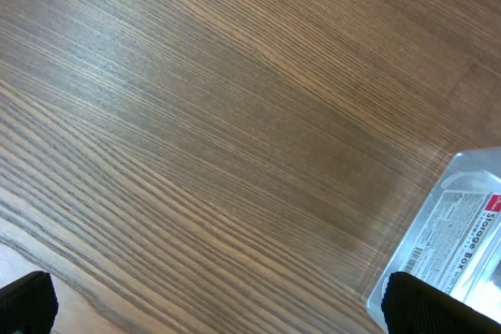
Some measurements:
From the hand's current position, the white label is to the right.
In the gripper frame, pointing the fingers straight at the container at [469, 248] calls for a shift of 157 mm right and 72 mm down.
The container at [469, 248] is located 201 mm from the end effector's fingertips.
